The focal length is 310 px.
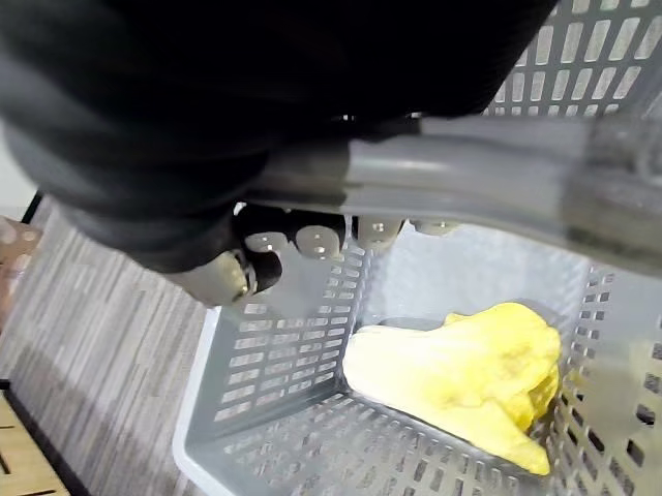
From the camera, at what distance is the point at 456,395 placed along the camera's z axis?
0.278 m

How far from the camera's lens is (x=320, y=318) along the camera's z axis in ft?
0.917

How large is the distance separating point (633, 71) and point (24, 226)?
1.954m

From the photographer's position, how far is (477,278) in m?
0.292

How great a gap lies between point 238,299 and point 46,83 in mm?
75

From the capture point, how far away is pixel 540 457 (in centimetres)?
23.8

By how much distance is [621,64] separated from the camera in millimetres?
176

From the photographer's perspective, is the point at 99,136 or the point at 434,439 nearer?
the point at 99,136

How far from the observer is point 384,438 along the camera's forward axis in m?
0.260

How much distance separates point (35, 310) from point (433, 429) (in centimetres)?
154.1

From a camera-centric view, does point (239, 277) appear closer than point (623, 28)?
Yes

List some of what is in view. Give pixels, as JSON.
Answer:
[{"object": "cabbage", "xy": [465, 377]}]

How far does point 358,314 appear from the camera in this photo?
367 millimetres

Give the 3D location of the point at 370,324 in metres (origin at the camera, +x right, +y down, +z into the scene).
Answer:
(0.050, 0.068, 0.326)

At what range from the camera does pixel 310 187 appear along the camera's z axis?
0.068 m

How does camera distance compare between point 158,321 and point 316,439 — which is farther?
point 158,321

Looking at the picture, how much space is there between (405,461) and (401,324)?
11.5 centimetres

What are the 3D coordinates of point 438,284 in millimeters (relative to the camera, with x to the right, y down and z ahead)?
(113, 24, 308)
